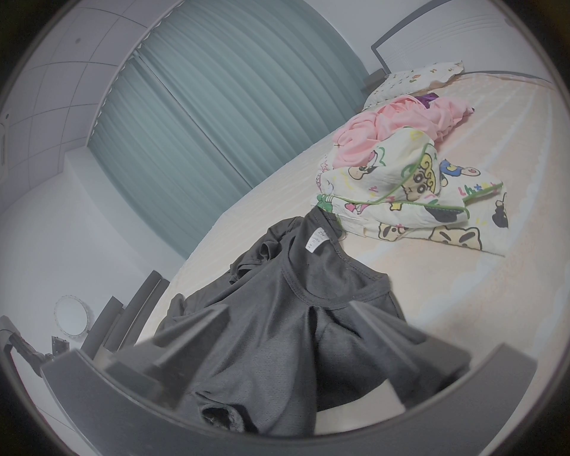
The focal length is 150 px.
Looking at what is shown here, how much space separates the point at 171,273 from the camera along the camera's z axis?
6.177ft

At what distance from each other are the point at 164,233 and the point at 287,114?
2271 millimetres

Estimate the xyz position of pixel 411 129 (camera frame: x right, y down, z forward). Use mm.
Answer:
(132, -103, 115)

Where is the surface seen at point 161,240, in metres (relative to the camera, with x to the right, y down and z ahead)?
(-1.884, 0.186, 1.951)

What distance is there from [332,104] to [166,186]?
2088mm

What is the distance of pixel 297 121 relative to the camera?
128.6 centimetres

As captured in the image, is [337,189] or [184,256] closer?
[337,189]

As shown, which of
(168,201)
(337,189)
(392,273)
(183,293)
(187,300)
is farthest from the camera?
(168,201)

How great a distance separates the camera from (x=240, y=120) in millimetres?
1268

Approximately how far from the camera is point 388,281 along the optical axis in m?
0.105

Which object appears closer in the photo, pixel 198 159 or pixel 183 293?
pixel 183 293

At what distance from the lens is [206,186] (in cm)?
161.6

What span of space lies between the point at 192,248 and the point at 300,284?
2429mm

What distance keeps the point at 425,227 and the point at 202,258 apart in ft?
2.300

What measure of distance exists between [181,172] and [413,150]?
6.594 feet

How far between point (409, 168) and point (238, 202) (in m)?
1.214

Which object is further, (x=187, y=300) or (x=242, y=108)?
(x=242, y=108)

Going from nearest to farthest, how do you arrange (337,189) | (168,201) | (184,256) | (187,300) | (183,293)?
1. (337,189)
2. (187,300)
3. (183,293)
4. (168,201)
5. (184,256)

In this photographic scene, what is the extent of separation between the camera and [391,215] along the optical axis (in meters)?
0.130

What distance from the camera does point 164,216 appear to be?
5.944ft

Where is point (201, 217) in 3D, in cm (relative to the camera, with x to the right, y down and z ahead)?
(-107.4, -13.9, 182.8)

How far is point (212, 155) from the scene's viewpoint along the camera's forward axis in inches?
56.61

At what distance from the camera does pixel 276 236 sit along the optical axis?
27.5 cm
